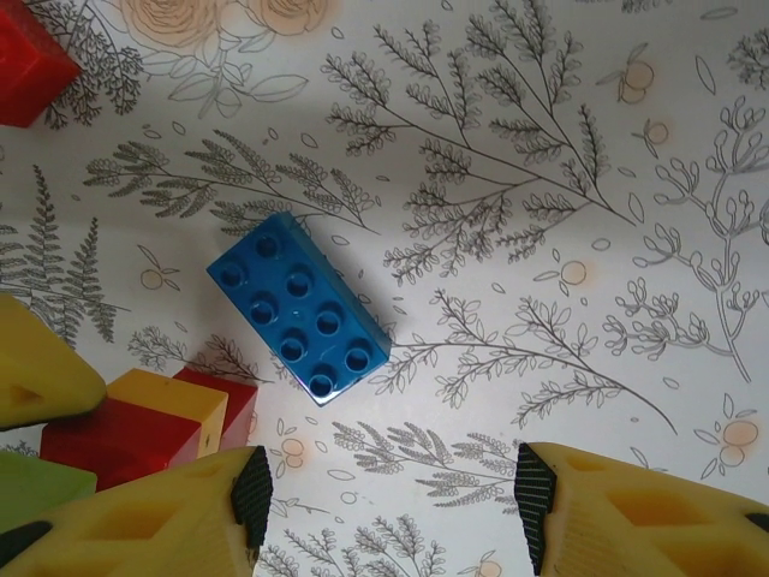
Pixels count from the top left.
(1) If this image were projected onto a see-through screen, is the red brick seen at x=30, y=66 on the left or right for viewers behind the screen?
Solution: right
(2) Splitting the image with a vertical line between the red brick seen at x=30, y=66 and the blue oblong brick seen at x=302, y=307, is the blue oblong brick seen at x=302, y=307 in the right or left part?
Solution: right
